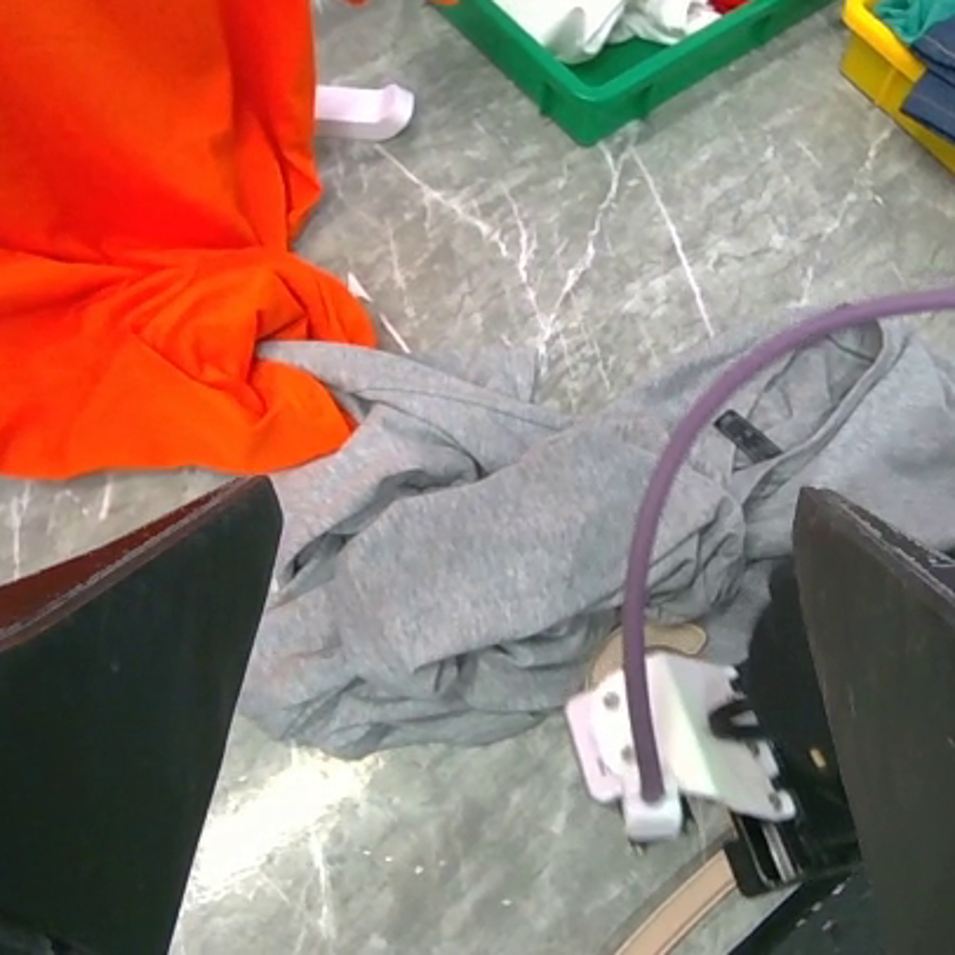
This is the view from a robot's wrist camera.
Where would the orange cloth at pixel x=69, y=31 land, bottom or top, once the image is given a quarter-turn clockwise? top
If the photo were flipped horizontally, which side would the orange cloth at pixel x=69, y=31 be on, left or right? right
